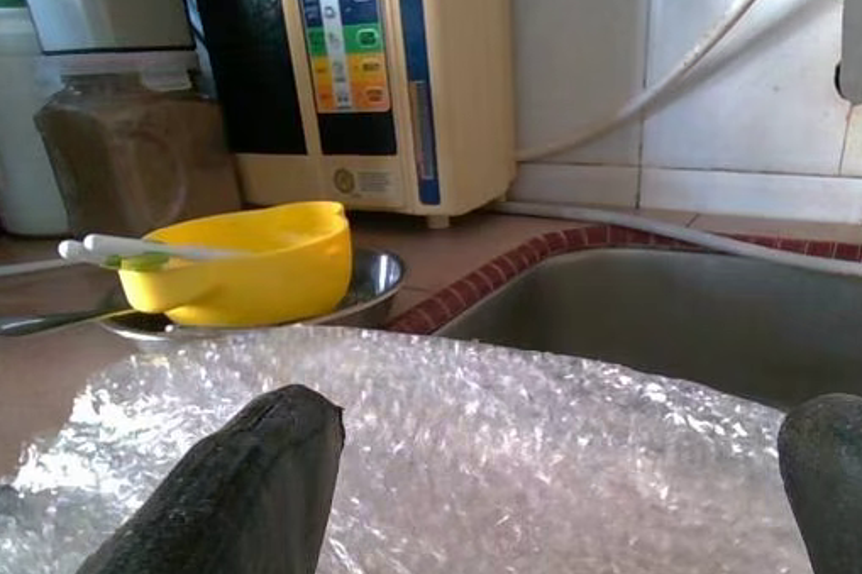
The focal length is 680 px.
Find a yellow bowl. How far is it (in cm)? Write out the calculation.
Position in the image: (293, 276)
Endpoints: (124, 288), (351, 253)
Span in pixels = sqrt((351 - 124)^2 + (288 - 253)^2) = 230 px
Real span ≈ 10.8 cm
Distance = focal length * real span / span in pixels = 680 * 10.8 / 230 = 31.9 cm
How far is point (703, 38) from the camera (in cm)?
54.2
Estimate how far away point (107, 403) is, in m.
0.240
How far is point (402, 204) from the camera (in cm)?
53.7
